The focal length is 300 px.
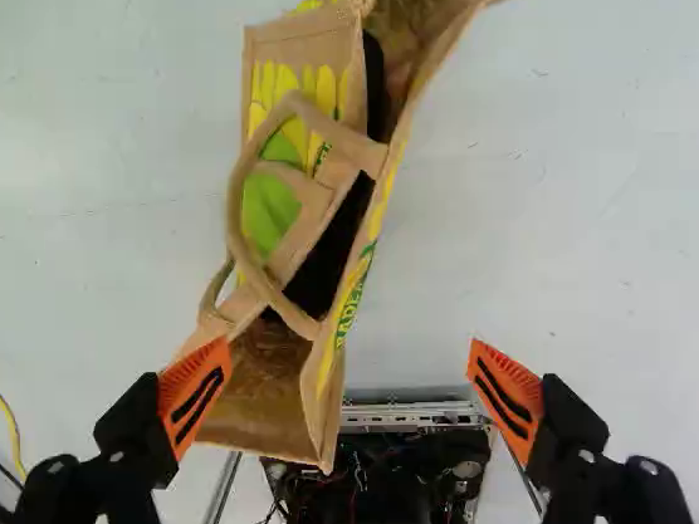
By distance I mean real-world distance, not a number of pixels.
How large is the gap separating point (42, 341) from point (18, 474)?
0.629 meters

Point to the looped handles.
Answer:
(238, 209)

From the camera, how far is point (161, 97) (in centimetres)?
44.0

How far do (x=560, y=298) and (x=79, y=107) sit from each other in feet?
2.809

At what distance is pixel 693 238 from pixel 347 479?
0.769 m

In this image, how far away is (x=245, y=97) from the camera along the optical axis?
430 mm

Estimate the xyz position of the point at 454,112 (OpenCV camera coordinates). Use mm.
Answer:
(149, -212, 443)

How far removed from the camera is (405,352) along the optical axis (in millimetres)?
627

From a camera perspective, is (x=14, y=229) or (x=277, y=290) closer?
(x=277, y=290)

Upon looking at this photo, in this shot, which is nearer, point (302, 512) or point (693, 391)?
point (302, 512)

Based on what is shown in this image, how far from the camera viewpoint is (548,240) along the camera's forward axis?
52.2 centimetres

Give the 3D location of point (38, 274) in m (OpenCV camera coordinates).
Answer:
(-0.597, 0.024, 0.567)

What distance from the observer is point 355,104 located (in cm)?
20.1

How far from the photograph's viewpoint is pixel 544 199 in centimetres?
49.3

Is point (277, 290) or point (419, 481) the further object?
point (419, 481)

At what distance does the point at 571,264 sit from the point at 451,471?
1.491 feet

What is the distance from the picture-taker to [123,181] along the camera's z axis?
491 mm

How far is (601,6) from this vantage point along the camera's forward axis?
0.389 m
